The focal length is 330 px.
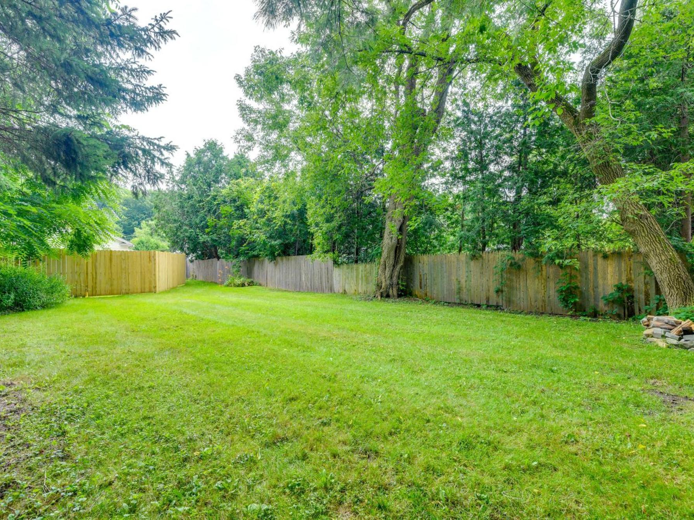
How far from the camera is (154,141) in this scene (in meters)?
3.12

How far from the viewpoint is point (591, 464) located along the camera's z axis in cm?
193

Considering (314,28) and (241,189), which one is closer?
(314,28)

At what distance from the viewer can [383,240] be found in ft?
34.4

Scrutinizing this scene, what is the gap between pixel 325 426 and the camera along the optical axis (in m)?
2.28

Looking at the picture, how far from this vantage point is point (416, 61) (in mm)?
7268

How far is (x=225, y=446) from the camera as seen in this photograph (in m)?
2.02

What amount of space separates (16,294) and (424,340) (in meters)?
8.18

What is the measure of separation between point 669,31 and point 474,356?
6.51 metres

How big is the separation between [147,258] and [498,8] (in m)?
13.0

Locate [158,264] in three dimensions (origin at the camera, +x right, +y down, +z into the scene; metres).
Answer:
(-7.66, 0.19, 12.86)

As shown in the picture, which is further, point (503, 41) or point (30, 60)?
point (503, 41)

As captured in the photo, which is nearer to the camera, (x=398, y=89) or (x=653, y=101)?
(x=653, y=101)

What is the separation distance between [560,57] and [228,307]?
8507 millimetres

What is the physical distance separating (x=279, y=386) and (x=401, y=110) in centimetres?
656

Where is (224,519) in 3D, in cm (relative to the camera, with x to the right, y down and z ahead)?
(-57, 120, 148)

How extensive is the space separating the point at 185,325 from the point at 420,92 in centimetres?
760

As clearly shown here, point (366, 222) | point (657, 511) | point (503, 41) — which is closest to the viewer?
point (657, 511)

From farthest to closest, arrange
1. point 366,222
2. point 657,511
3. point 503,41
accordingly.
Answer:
point 366,222 > point 503,41 > point 657,511

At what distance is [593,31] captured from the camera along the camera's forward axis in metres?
6.55

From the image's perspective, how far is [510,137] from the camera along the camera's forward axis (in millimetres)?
8304

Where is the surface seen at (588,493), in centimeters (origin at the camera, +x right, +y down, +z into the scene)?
(121, 118, 170)

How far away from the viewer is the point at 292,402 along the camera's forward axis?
104 inches
